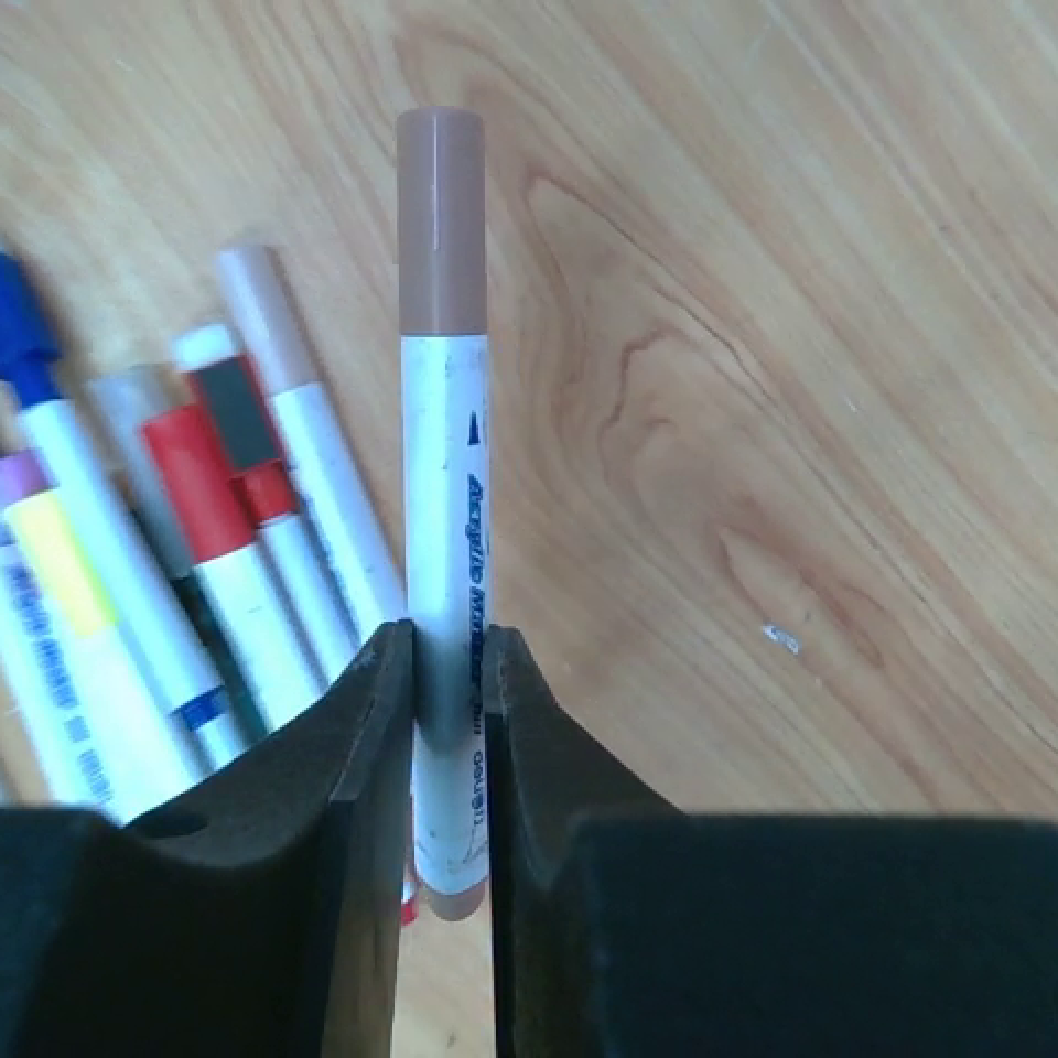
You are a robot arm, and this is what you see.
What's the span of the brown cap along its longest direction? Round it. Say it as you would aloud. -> three centimetres
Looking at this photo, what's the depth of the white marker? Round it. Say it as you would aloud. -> thirteen centimetres
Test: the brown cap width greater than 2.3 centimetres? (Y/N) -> N
